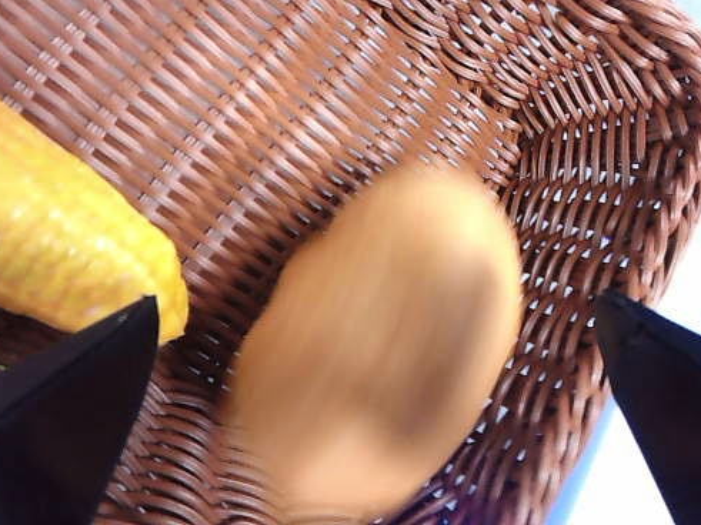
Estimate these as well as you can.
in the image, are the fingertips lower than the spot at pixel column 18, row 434 No.
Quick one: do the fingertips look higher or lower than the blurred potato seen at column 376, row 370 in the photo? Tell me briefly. In the photo, the fingertips appear higher than the blurred potato seen at column 376, row 370.
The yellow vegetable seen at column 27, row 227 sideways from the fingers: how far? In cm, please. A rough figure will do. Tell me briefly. Best guess: 10 centimetres left.
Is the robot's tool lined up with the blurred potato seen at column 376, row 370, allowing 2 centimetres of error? no
